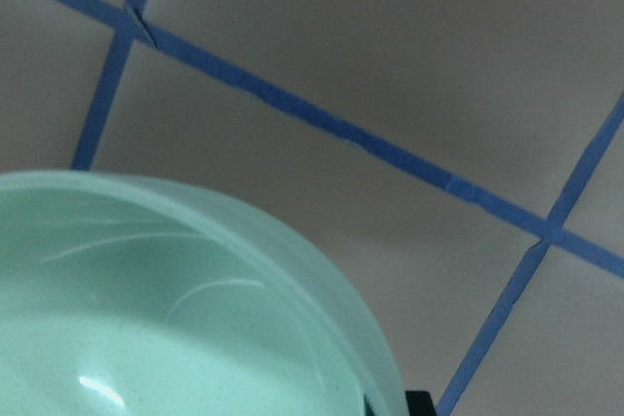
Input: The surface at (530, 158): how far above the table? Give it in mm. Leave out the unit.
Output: 0
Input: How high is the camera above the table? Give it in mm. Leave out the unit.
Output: 281
